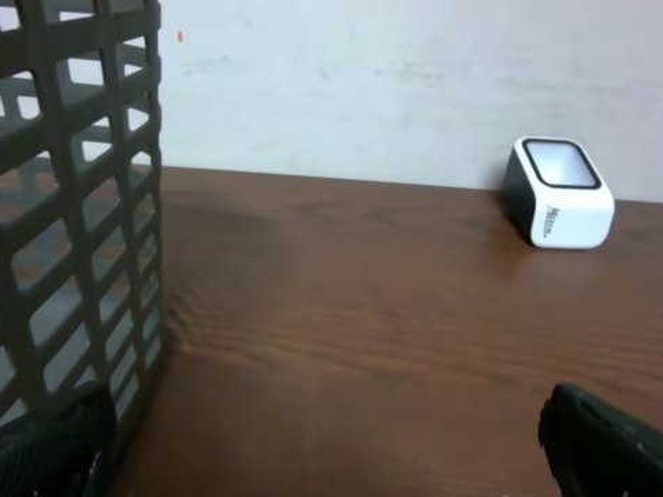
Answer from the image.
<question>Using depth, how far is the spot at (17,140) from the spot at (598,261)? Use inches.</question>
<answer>19.9 in</answer>
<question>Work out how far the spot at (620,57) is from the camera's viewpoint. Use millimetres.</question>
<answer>520 mm.</answer>
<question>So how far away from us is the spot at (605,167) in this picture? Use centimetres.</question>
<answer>59.0 cm.</answer>
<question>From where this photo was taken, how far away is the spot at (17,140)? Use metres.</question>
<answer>Its depth is about 0.120 m.</answer>
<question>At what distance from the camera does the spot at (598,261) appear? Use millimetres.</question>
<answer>Estimated at 467 mm.</answer>
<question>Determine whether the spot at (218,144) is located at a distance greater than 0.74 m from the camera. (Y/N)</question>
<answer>N</answer>
